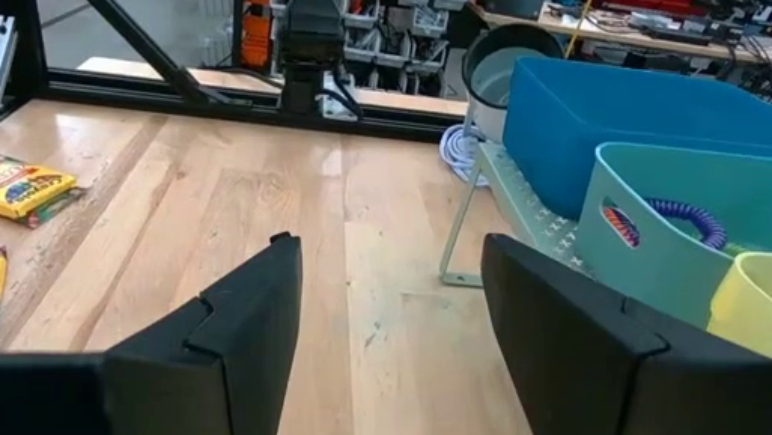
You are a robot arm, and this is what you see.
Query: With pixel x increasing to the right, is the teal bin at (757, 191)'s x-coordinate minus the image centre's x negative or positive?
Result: positive
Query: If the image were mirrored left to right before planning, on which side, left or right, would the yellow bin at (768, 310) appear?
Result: left
